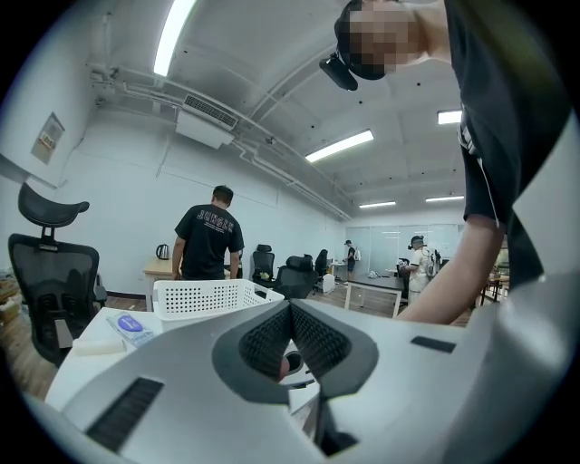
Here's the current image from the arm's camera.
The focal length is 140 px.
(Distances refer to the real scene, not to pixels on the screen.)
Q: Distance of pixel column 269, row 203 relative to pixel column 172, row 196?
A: around 2.13 m
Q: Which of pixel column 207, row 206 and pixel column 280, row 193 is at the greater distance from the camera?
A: pixel column 280, row 193
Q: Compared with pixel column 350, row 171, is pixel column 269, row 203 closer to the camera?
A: yes
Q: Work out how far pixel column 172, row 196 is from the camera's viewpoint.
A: around 1.90 m
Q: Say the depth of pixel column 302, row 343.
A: around 0.08 m
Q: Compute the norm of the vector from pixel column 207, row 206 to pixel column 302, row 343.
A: around 1.18 m
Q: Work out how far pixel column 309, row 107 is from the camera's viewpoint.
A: around 2.02 m
